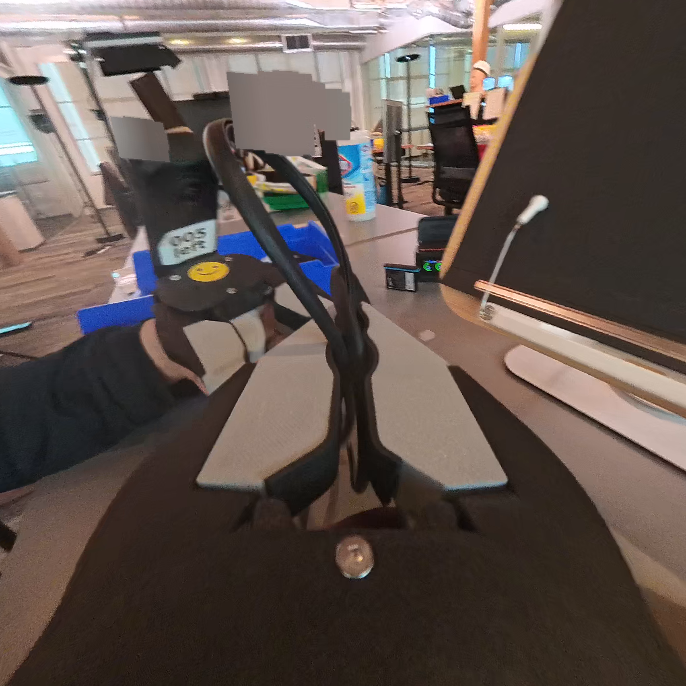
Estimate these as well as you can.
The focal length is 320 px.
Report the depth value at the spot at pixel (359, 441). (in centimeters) In this image, the depth of the spot at pixel (359, 441) is roughly 9.4 cm.
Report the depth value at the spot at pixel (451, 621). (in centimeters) In this image, the depth of the spot at pixel (451, 621) is roughly 4.4 cm.
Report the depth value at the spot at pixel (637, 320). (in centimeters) In this image, the depth of the spot at pixel (637, 320) is roughly 18.6 cm.
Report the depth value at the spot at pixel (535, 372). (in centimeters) In this image, the depth of the spot at pixel (535, 372) is roughly 31.1 cm.
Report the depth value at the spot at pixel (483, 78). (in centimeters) In this image, the depth of the spot at pixel (483, 78) is roughly 426.0 cm.
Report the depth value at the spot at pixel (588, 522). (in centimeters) In this image, the depth of the spot at pixel (588, 522) is roughly 5.8 cm.
